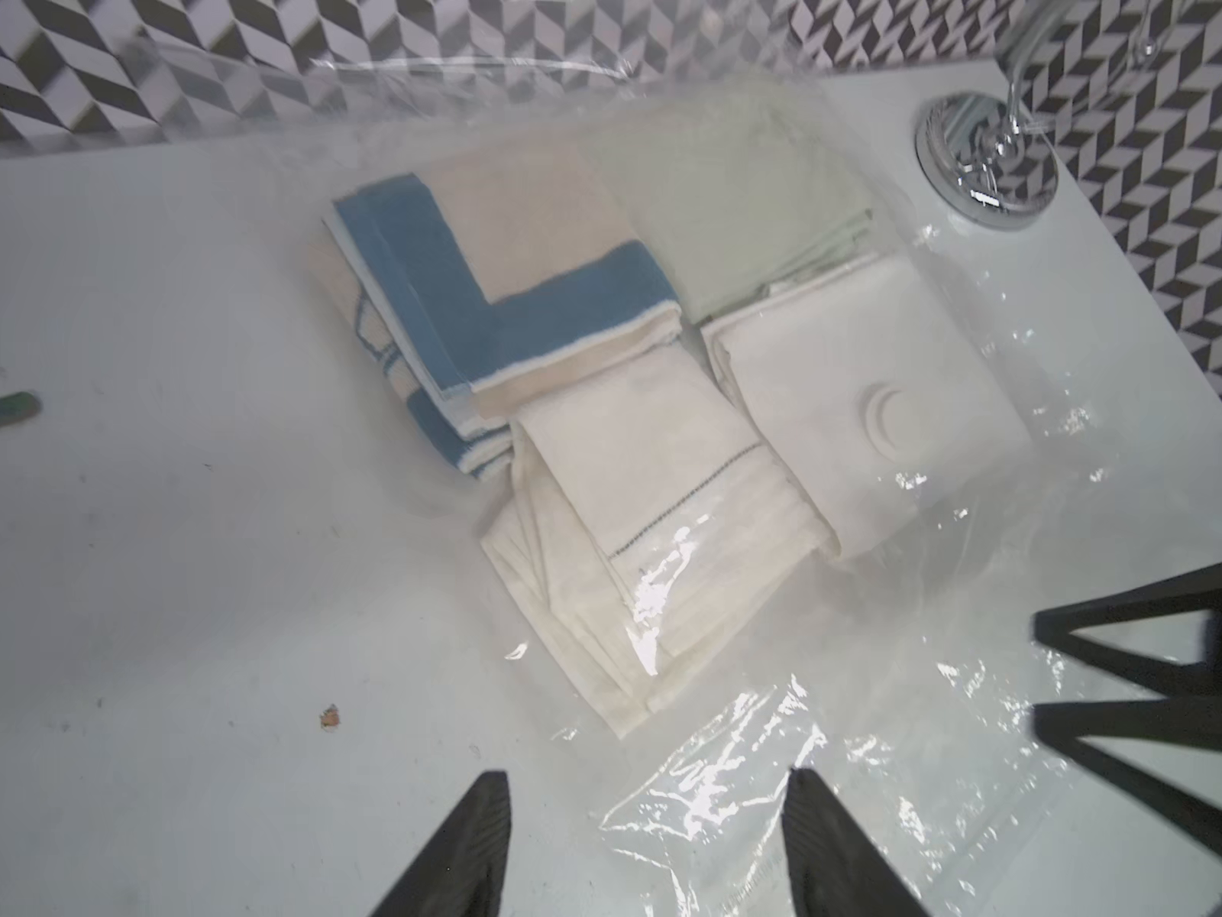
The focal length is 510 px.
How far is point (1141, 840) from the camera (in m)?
0.334
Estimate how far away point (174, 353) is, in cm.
31.9
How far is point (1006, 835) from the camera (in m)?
0.318
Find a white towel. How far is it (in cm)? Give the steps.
Location: (836, 381)
Edges: (795, 285), (935, 500)
Size in the image = √((935 - 795)² + (500 - 285)²) = 257 px
Real size ≈ 18.4 cm
Depth = focal length · real size / size in the image = 510 · 18.4 / 257 = 36.5 cm
